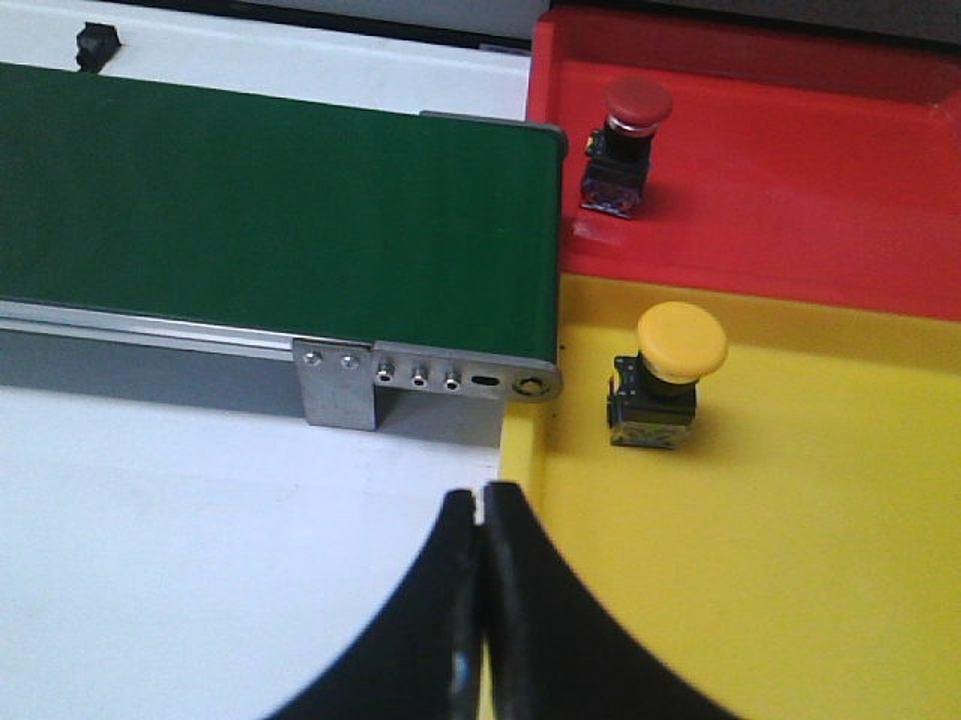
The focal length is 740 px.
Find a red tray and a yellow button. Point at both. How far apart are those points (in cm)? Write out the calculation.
Red tray: at (805, 180), depth ≈ 48.8 cm
Yellow button: at (682, 341), depth ≈ 30.8 cm
Offset in the image plane ≈ 16.7 cm
Depth offset = 48.8 - 30.8 = 18.0 cm
Distance = √(offset in the image plane² + depth offset²) = √(16.7² + 18.0²) = 24.6 cm
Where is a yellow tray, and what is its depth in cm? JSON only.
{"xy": [775, 554], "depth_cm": 33.5}
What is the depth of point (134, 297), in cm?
30.9
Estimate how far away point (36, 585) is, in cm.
30.7
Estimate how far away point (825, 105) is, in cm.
53.7
